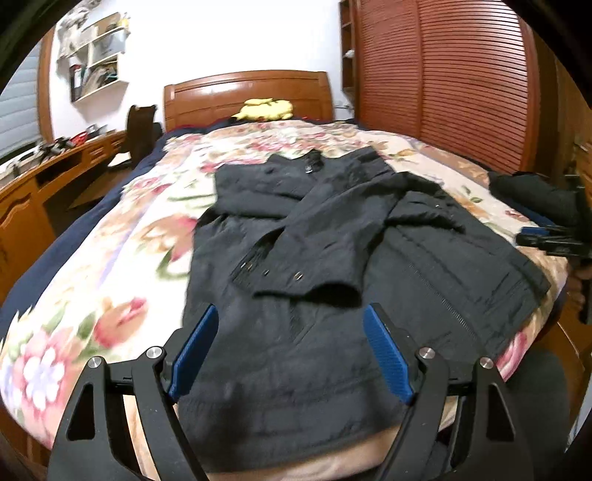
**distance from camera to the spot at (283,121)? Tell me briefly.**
About 1.482 m from the camera.

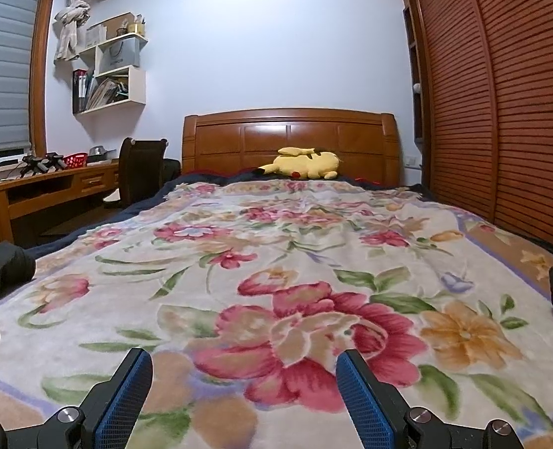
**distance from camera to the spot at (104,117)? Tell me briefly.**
About 2.068 m from the camera.

